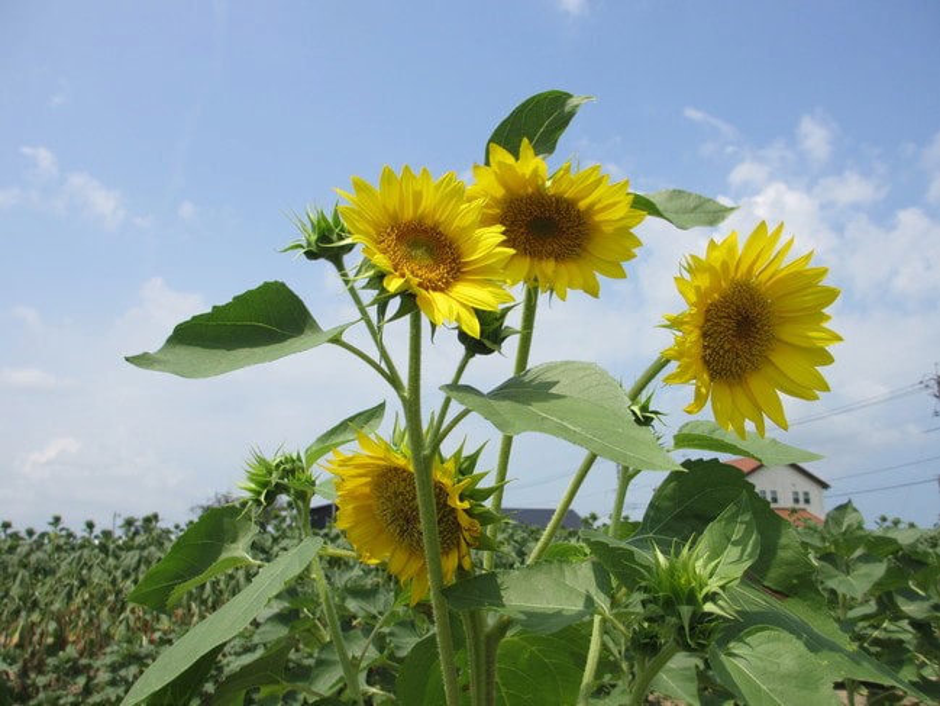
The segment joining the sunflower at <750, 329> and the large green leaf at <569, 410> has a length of 224 mm.
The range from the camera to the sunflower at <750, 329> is 815 mm.
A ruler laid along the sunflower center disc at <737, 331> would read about 63 mm.
